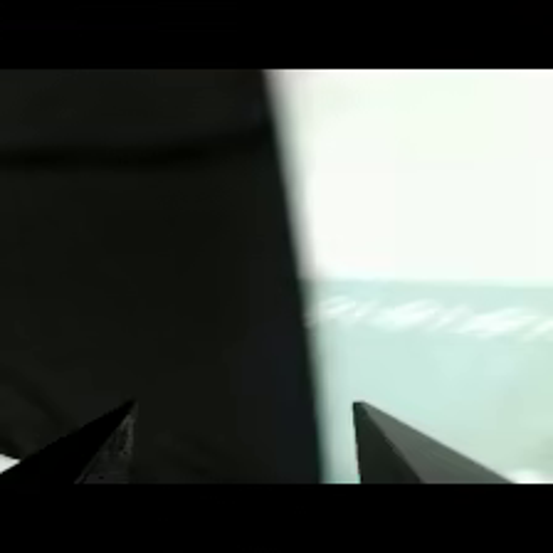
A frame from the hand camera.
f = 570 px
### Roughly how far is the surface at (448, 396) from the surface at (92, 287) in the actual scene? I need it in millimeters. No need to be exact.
200 mm

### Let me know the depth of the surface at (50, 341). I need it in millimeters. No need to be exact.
361 mm

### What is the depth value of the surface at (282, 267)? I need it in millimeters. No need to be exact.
267 mm

